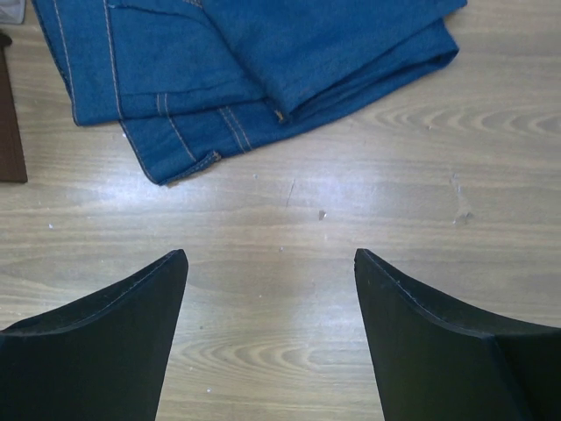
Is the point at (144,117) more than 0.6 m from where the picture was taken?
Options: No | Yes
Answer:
No
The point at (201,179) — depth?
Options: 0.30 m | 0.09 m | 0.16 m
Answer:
0.30 m
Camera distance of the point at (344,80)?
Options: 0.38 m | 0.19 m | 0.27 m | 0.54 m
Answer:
0.27 m
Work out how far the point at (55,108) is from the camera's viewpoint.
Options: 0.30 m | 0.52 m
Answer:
0.30 m
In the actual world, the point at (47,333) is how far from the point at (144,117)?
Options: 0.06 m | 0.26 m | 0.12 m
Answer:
0.26 m
